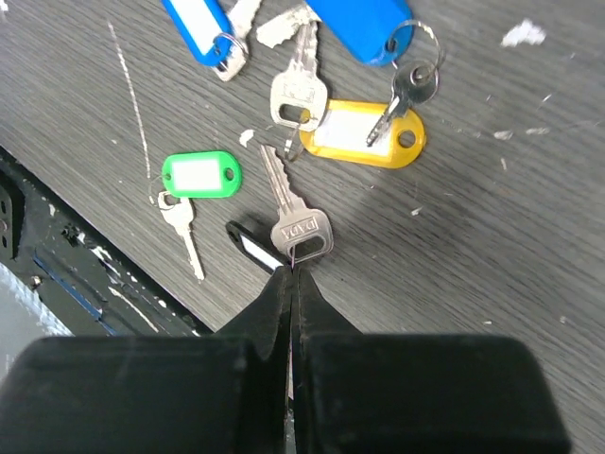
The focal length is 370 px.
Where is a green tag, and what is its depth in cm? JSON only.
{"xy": [198, 174], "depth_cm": 17.8}
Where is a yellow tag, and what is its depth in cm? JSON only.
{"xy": [338, 139], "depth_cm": 13.9}
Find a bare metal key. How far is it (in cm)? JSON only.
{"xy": [297, 87], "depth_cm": 14.1}
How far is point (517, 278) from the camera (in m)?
0.127
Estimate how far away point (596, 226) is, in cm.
11.1
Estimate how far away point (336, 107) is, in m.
0.137
